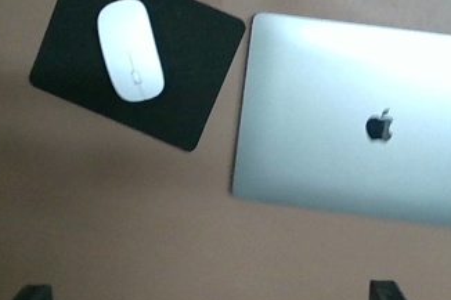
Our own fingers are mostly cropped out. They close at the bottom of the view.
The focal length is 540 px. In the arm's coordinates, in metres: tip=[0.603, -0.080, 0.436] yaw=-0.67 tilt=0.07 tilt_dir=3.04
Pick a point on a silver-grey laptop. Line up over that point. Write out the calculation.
Silver-grey laptop: at (374, 120)
Where the gripper would land: (261, 98)
Error right in the image ≈ 0.123 m
Error up in the image ≈ -0.026 m
Image right, in the arm's axes = (cos(yaw), sin(yaw)) = (cos(-0.67), sin(-0.67)) = (0.784, -0.621)
Image up, in the arm's axes = (-sin(yaw), cos(yaw)) = (0.621, 0.784)
Move = error right × image right + error up × image up = 0.123 × (0.784, -0.621) + (-0.026) × (0.621, 0.784) = (0.080, -0.097) m
Goal = tip + move = (0.603, -0.080) + (0.080, -0.097) = (0.683, -0.177) m
Distance to move = √(0.080² + (-0.097)²) = 0.126 m
Lined up before moving (within 0.02 m)? 0.126 ≥ 0.02, so no
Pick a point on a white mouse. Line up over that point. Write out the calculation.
White mouse: at (125, 33)
Where the gripper would land: (261, 98)
Error right in the image ≈ -0.145 m
Error up in the image ≈ 0.074 m
Image right, in the arm's axes = (cos(yaw), sin(yaw)) = (cos(-0.67), sin(-0.67)) = (0.784, -0.621)
Image up, in the arm's axes = (-sin(yaw), cos(yaw)) = (0.621, 0.784)
Move = error right × image right + error up × image up = -0.145 × (0.784, -0.621) + 0.074 × (0.621, 0.784) = (-0.068, 0.148) m
Goal = tip + move = (0.603, -0.080) + (-0.068, 0.148) = (0.535, 0.068) m
Distance to move = √((-0.068)² + 0.148²) = 0.163 m
Lined up before moving (within 0.02 m)? 0.163 ≥ 0.02, so no
